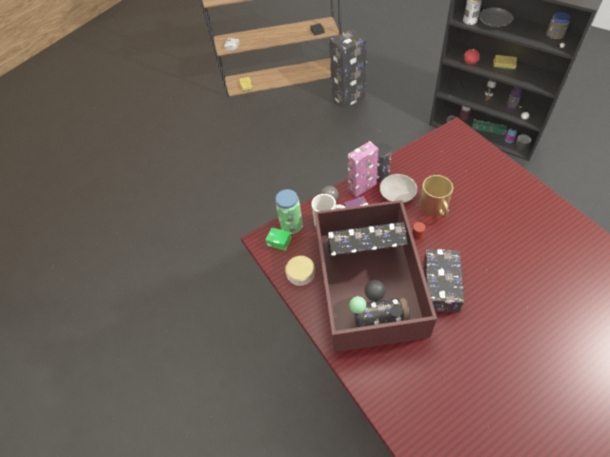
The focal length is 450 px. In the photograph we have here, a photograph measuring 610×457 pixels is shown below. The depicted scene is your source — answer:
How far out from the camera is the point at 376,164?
4.695 ft

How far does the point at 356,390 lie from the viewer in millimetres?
1133

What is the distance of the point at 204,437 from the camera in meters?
1.883

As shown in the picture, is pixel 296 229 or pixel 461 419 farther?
pixel 296 229

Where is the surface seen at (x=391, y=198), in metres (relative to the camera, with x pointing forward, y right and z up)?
(1.468, 0.282, 0.098)

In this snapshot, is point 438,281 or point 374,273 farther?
point 374,273

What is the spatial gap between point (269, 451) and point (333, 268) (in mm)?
939

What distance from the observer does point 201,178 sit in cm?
271.6

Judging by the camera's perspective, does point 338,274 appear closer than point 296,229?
Yes

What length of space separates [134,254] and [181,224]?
0.926 feet

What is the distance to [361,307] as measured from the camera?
1.148 meters

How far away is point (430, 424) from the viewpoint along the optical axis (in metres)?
1.070

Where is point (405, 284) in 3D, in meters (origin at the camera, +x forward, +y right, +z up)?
(1.287, 0.289, -0.160)

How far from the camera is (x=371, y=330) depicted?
1107mm

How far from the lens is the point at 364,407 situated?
3.638 ft

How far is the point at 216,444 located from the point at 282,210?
1.104 meters

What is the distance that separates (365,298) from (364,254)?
14.5cm
